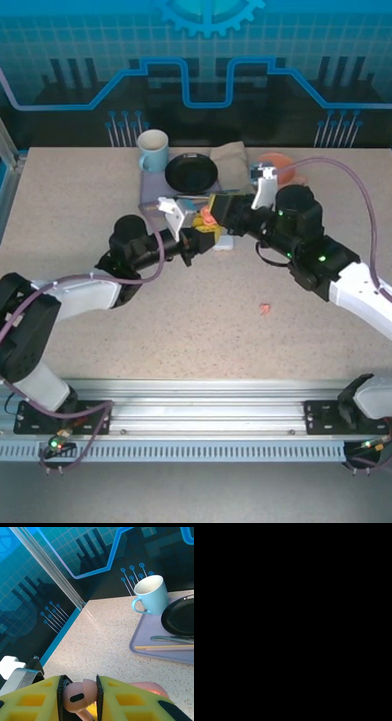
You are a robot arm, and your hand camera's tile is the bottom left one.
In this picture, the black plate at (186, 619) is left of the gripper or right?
right
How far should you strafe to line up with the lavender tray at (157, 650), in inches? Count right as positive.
8.3
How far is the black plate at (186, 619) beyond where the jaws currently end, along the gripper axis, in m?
0.318
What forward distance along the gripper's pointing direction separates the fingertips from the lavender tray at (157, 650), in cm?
27.9
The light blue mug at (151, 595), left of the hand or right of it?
right
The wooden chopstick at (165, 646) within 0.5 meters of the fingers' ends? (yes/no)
yes
